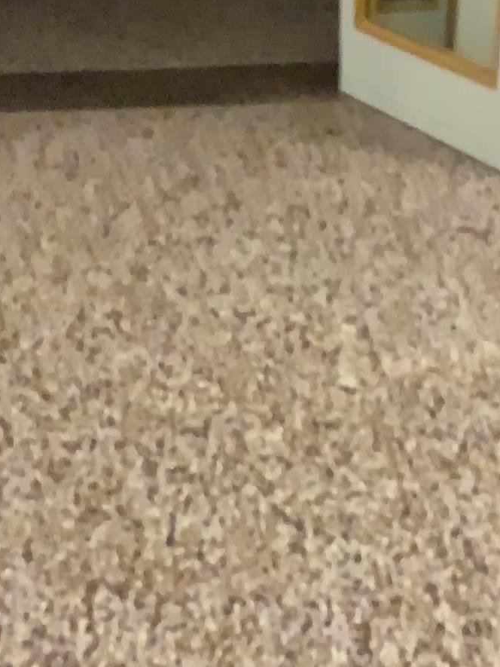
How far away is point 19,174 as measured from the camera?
4.01m

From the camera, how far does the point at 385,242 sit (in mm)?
3523

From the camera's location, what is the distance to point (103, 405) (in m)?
2.93

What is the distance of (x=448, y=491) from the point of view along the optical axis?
262cm

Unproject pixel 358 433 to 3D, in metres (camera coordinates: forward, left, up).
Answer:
(2.80, -0.25, -0.23)

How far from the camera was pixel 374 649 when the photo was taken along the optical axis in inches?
89.1

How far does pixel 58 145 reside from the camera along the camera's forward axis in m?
4.19

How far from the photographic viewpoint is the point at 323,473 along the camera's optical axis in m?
2.69

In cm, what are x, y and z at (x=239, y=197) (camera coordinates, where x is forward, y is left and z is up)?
(381, 3, 43)

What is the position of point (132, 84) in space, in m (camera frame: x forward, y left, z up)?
(4.58, 0.44, 0.93)

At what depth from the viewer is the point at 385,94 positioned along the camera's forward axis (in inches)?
167

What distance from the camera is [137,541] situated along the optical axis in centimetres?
253
